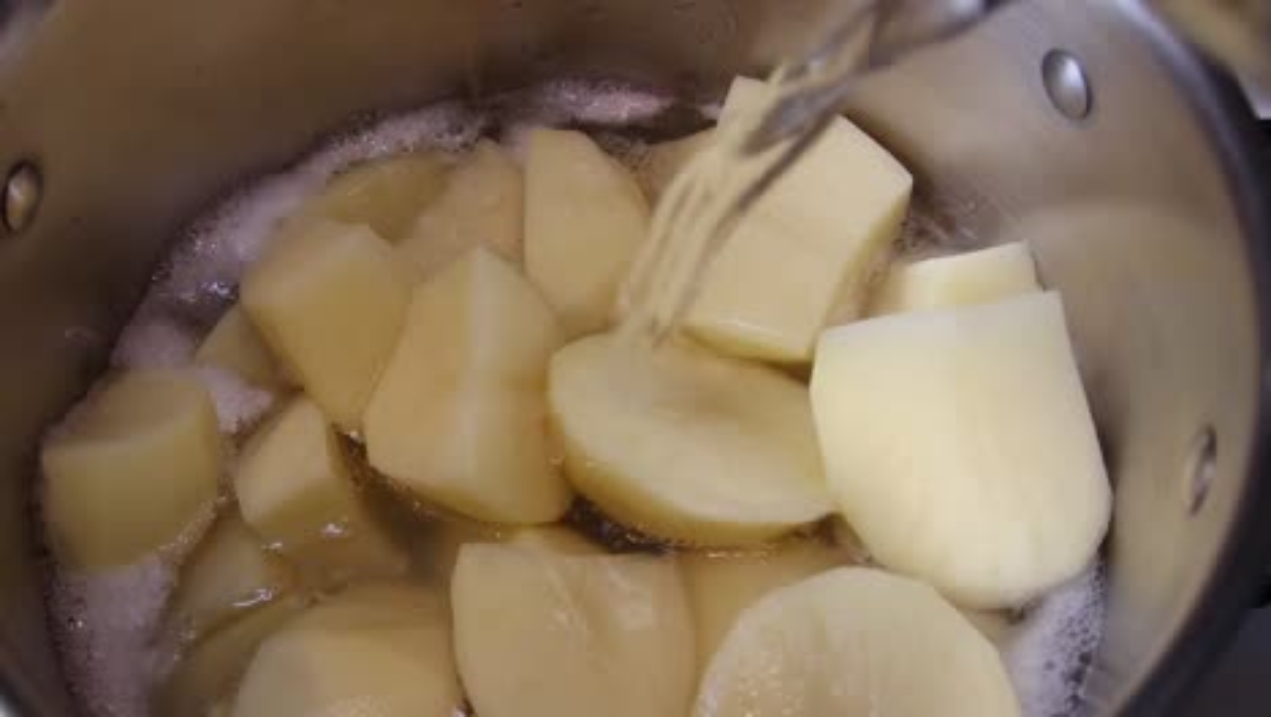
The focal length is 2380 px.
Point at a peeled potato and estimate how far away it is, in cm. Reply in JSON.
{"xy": [965, 446], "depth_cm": 44.4}
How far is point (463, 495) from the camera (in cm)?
45.6
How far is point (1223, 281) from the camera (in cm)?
43.0
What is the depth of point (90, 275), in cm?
49.1
